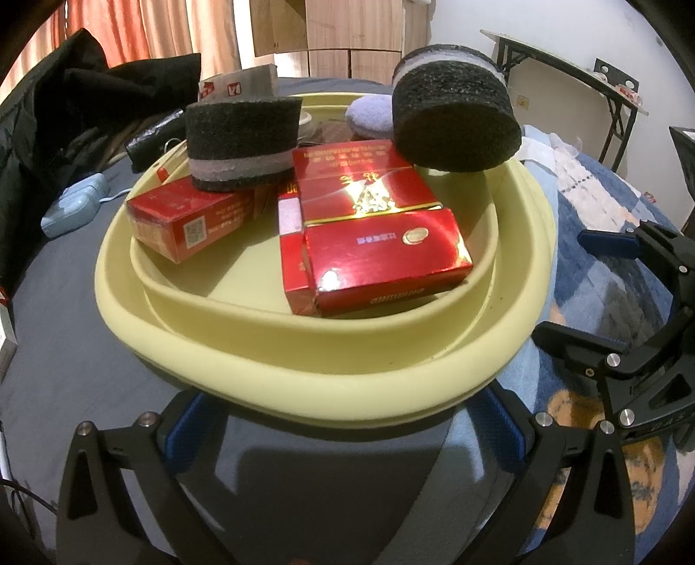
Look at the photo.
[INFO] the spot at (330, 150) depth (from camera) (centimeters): 12.5
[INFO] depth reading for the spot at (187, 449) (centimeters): 6.7
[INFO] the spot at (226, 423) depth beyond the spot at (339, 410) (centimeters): 2.6
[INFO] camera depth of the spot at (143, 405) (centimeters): 9.3
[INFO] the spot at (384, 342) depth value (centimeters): 8.9
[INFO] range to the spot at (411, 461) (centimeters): 8.4
